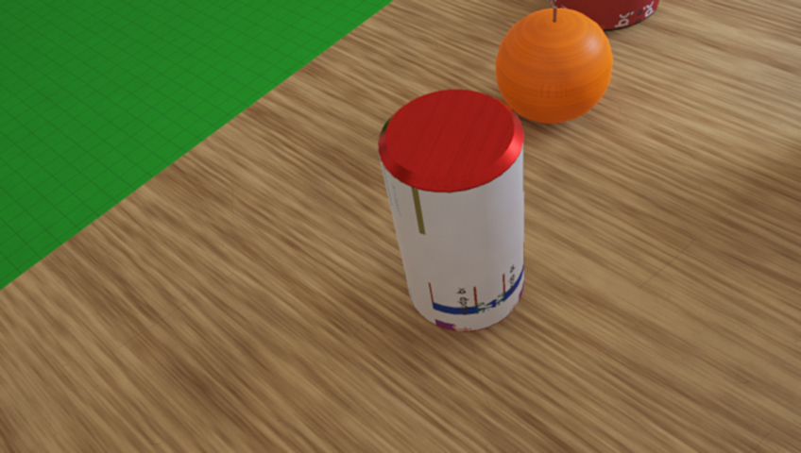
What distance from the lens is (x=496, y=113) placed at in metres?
0.318

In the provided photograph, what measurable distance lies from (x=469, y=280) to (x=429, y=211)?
54 millimetres

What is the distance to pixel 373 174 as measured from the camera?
476mm

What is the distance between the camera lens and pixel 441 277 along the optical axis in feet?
1.141

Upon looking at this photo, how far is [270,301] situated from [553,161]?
203 millimetres

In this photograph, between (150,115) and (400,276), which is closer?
(400,276)

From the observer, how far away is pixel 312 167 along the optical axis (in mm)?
488

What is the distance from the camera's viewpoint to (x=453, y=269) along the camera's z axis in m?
0.340

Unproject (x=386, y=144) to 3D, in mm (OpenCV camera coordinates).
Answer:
(-6, -37, 314)

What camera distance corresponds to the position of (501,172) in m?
0.299

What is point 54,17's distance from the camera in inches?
86.18

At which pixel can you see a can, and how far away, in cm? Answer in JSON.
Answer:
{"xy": [457, 205], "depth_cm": 30.4}

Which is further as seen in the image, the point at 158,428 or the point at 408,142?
the point at 158,428

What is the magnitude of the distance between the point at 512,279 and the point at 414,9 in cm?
31.6

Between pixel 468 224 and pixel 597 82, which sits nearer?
pixel 468 224

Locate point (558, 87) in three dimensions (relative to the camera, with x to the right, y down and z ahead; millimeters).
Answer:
(98, -87, 436)

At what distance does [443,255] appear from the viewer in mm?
332

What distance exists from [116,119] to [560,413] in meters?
1.715
